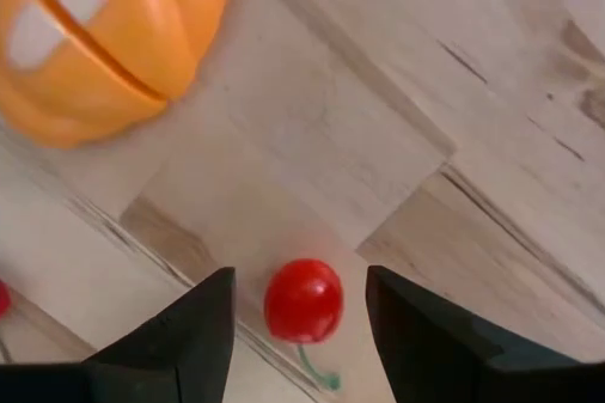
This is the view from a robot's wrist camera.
The small red cherry at x=305, y=298 sits 0.4 cm from the gripper's fingertips.
